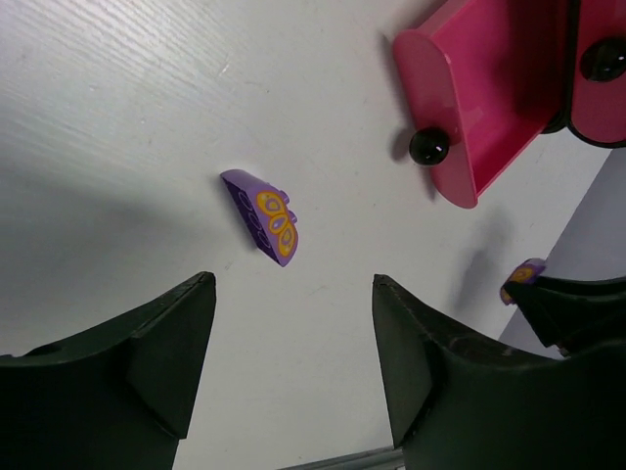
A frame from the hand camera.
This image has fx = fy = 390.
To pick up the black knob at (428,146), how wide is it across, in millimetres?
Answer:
Around 30 mm, I'd say.
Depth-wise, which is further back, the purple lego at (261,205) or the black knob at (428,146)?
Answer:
The black knob is further away.
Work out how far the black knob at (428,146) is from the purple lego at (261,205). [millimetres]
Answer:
Straight line: 150 mm.
